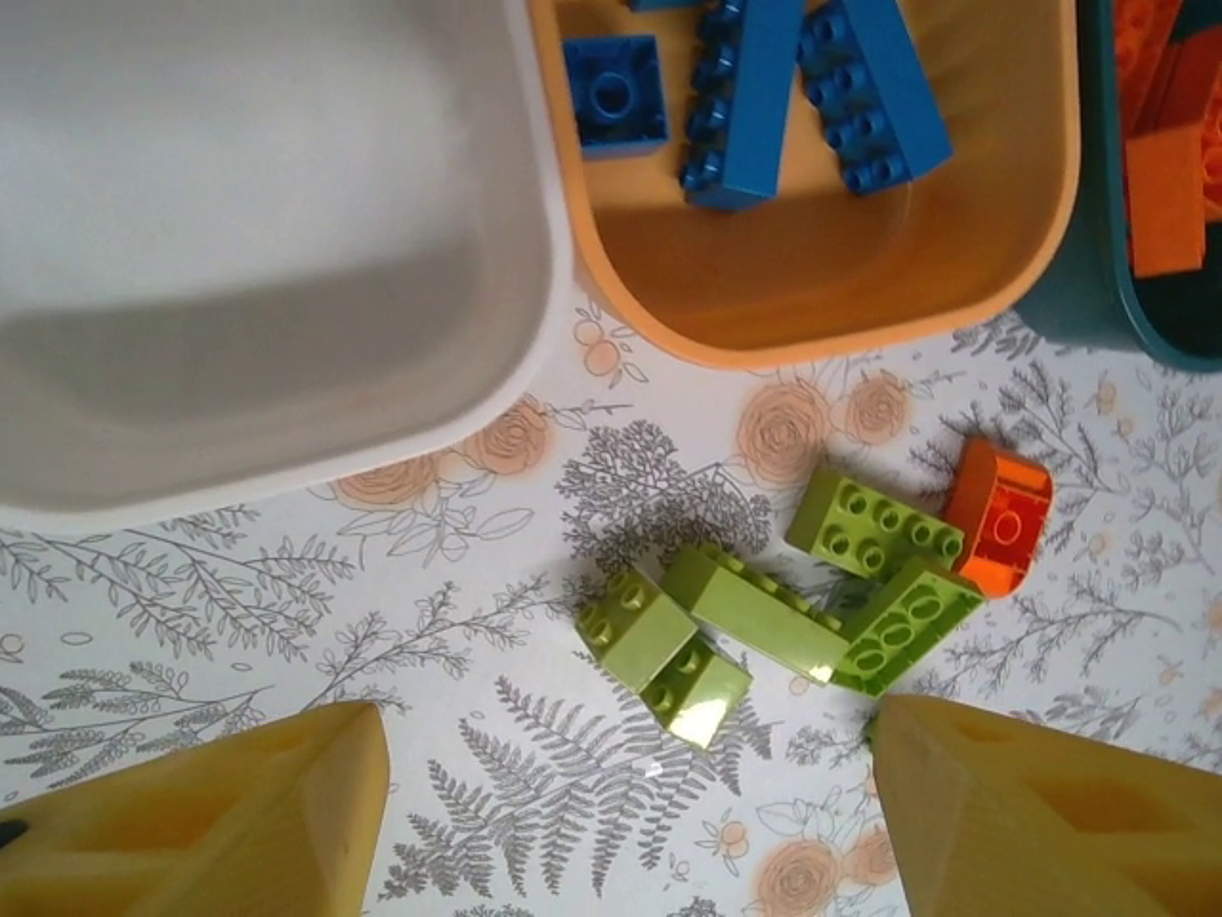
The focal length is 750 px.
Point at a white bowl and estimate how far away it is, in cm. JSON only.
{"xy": [287, 249], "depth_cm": 22.5}
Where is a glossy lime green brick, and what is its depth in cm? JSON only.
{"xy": [728, 597], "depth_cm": 25.2}
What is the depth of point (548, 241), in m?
0.185
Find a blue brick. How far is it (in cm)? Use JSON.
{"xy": [867, 86], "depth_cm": 24.1}
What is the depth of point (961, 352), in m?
0.304
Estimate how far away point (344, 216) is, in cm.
22.8
